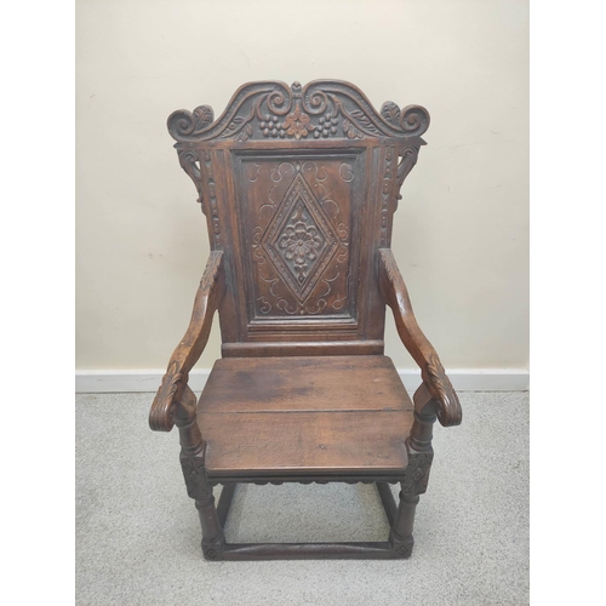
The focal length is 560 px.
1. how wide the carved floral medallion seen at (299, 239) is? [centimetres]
About 20 centimetres across.
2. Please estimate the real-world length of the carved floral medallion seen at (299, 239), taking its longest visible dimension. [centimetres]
Approximately 33 centimetres.
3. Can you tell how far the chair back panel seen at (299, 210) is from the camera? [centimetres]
Approximately 145 centimetres.
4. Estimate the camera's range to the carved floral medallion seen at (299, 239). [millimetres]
I'd say 1468 millimetres.
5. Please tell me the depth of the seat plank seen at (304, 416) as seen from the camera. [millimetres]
1309 millimetres.
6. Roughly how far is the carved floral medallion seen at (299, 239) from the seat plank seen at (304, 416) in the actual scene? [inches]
It comes to 18 inches.
